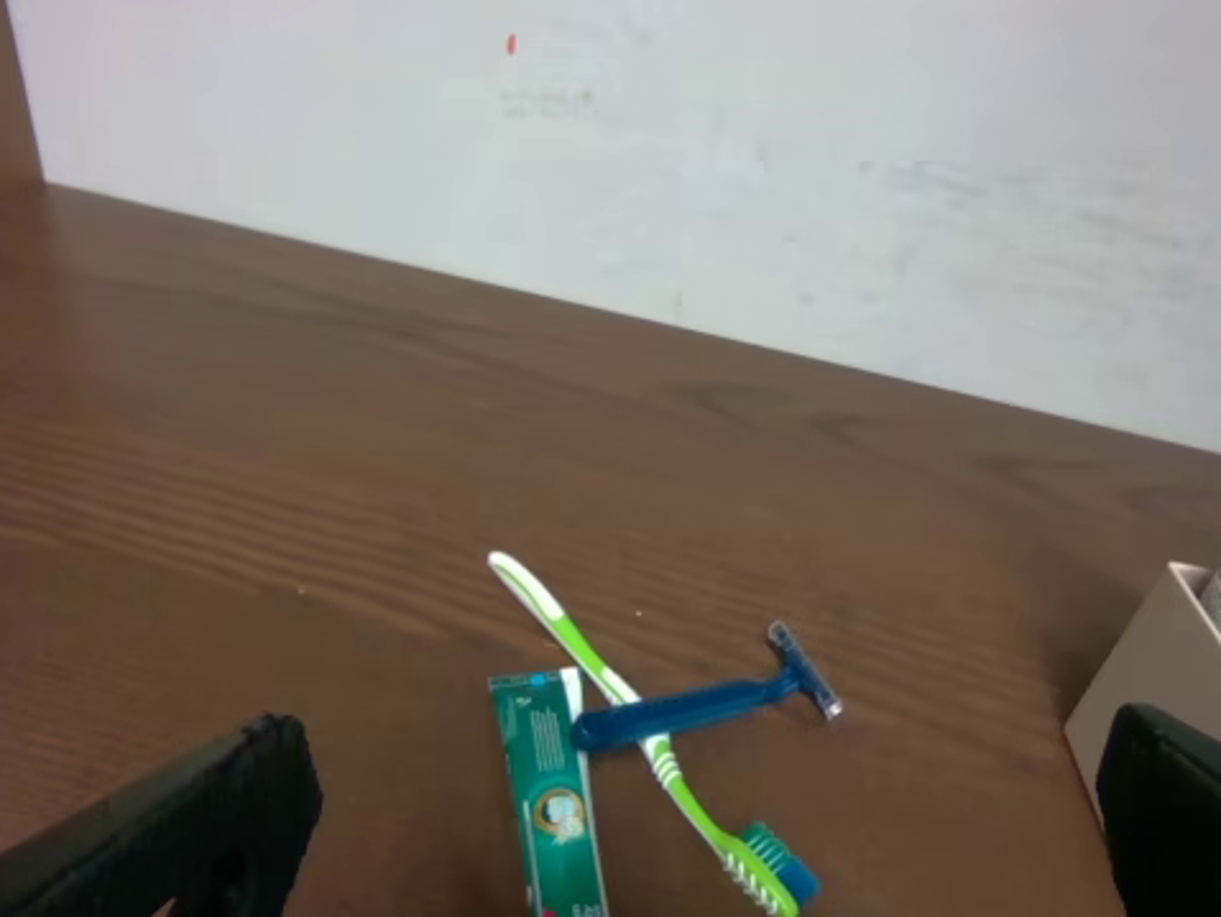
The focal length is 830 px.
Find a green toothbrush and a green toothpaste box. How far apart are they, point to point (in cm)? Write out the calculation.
Green toothbrush: pixel (752, 854), depth: about 26.0 cm
Green toothpaste box: pixel (537, 698), depth: about 29.3 cm
Difference in the image plane: about 8.3 cm
Depth difference = 29.3 - 26.0 = 3.3 cm
Distance = sqrt(difference in the image plane^2 + depth difference^2) = sqrt(8.3^2 + 3.3^2) = 8.9 cm
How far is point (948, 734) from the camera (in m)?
0.33
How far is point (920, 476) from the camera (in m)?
0.51
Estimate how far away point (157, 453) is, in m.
0.39
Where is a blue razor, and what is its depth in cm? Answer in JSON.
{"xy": [616, 726], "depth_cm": 28.5}
